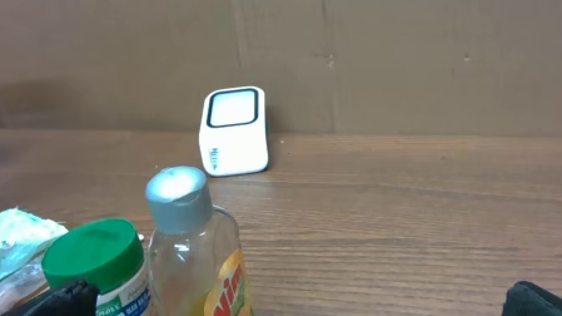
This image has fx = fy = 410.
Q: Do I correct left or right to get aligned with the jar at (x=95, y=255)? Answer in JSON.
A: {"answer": "left"}
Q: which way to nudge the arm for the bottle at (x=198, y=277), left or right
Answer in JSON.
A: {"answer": "left"}
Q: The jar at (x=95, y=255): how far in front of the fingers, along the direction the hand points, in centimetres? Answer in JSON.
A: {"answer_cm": 16.0}
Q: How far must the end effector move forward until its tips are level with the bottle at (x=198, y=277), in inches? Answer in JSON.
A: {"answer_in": 3.7}
